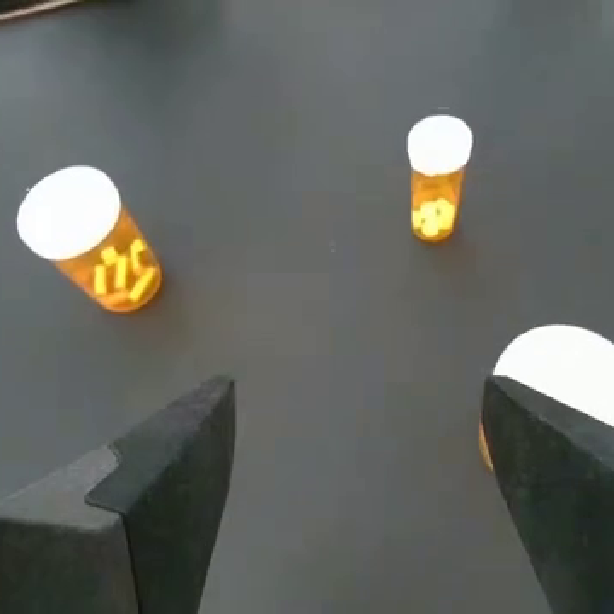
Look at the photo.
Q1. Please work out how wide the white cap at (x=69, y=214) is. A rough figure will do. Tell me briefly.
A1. The white cap at (x=69, y=214) is approximately 0.05 meters in width.

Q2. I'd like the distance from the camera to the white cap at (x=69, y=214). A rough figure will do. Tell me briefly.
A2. The white cap at (x=69, y=214) lies at roughly 0.24 meters from the camera.

